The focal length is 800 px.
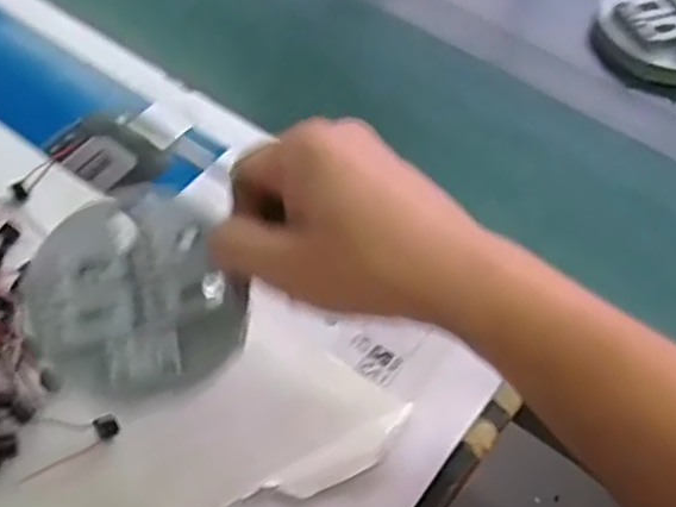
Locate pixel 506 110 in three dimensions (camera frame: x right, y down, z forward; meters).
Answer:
(0.115, -0.099, 0.570)

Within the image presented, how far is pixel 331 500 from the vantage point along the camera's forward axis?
384 millimetres

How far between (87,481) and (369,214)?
198 millimetres

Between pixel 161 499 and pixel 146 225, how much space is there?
0.14 metres

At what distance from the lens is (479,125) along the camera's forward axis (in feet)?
1.91

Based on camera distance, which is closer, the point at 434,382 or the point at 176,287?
the point at 176,287

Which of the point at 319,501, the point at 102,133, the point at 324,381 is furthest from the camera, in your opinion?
the point at 102,133

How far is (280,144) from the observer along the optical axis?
1.091 ft

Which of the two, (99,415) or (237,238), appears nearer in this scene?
(237,238)

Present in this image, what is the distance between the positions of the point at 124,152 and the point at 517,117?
269 mm

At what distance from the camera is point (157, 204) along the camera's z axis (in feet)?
1.23

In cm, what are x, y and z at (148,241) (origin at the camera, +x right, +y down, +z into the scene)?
(-8.8, -0.6, 36.3)

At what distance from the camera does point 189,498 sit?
1.256 ft

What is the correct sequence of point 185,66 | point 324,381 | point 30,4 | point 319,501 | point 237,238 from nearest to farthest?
point 237,238 → point 319,501 → point 324,381 → point 30,4 → point 185,66

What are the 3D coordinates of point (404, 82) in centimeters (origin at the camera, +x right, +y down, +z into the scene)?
(4.6, -12.3, 59.2)

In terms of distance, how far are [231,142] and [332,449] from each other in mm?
214

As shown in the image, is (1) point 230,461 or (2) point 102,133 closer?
(1) point 230,461

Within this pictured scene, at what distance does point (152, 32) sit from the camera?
656 millimetres

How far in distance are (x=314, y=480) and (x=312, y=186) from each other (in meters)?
0.15

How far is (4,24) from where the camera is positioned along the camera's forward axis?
56.7 centimetres

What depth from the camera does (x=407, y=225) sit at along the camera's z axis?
309 millimetres

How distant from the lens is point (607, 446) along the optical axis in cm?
33.7

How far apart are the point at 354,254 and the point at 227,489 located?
6.00 inches
